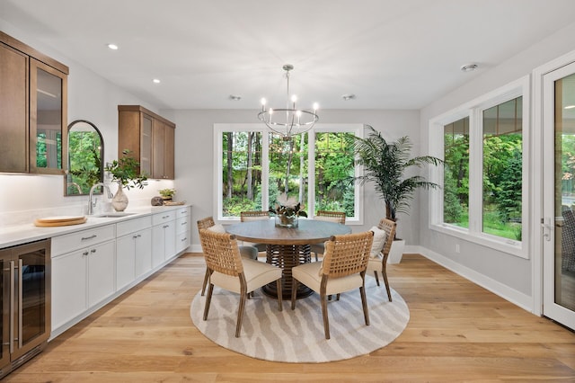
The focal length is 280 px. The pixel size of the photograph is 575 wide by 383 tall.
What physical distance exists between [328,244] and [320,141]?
3.34 meters

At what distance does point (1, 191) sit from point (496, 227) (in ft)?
17.2

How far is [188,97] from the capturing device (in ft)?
14.8

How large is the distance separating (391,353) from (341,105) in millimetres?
3869

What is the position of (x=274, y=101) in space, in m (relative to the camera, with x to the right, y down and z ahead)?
(-0.21, -1.47, 4.59)

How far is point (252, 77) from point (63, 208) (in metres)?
2.64

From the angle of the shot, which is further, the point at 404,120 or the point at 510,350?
the point at 404,120

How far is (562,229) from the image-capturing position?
2.57 metres

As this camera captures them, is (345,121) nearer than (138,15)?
No

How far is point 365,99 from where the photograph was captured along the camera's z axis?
4547mm

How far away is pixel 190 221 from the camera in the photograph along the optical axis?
5.21 meters

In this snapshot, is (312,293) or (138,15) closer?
(138,15)

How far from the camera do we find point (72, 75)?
3.19 metres

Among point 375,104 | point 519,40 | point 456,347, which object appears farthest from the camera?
point 375,104

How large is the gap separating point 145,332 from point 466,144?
4559mm

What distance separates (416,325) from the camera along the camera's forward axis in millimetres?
2562

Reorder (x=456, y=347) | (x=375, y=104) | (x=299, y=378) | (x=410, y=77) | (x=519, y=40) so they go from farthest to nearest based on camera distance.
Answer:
(x=375, y=104), (x=410, y=77), (x=519, y=40), (x=456, y=347), (x=299, y=378)

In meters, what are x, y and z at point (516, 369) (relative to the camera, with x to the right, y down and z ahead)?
(1.60, 1.24, 1.97)

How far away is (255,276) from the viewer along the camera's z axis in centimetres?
248

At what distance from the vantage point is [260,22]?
2436 mm

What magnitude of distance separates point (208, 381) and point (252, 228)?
1.49 meters

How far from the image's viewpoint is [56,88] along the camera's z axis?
2.54 m

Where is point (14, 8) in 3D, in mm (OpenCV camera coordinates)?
(-2190, -1469, 2266)
